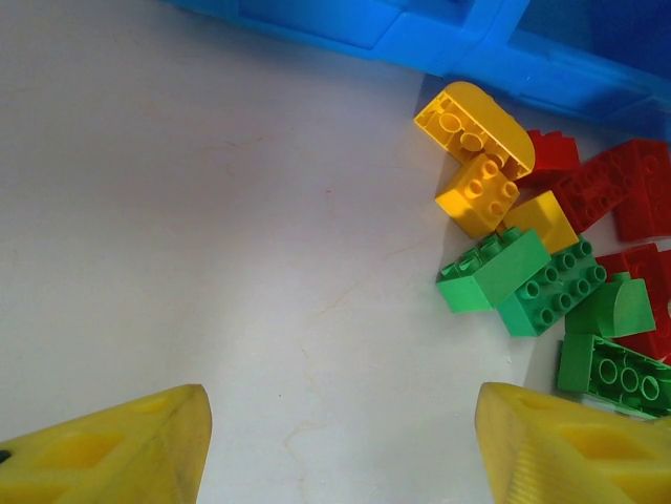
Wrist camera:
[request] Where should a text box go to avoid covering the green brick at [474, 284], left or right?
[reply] left
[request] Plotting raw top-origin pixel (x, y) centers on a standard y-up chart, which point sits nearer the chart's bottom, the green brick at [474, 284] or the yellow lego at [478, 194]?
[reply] the yellow lego
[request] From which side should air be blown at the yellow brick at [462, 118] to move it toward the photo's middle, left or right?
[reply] right
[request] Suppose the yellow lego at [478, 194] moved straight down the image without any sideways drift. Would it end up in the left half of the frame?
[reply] no
